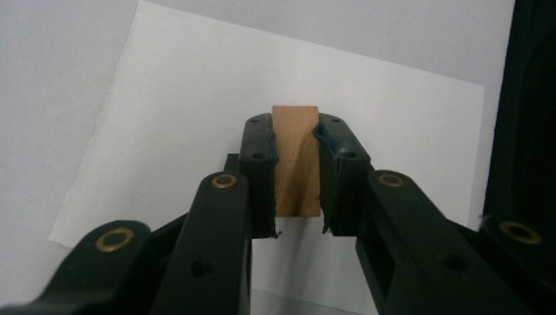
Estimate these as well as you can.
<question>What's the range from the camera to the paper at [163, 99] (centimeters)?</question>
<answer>Approximately 11.4 centimeters.</answer>
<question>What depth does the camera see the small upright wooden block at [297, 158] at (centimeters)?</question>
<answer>Approximately 10.1 centimeters.</answer>
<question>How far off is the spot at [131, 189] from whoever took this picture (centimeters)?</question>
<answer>Approximately 10.9 centimeters.</answer>
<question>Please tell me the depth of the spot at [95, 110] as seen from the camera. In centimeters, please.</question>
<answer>Approximately 11.2 centimeters.</answer>
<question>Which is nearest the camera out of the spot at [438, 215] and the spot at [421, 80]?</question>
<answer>The spot at [438, 215].</answer>
